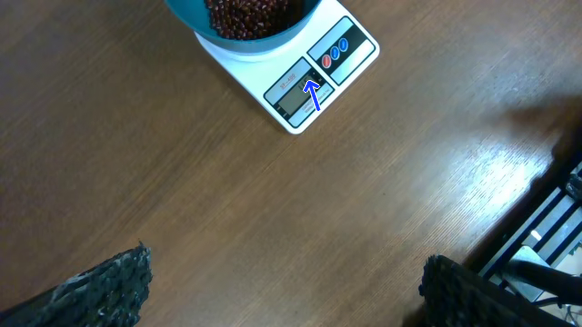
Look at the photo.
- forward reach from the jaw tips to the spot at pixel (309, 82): 286mm
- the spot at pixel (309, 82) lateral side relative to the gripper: Right
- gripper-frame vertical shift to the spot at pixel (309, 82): Up: 5mm
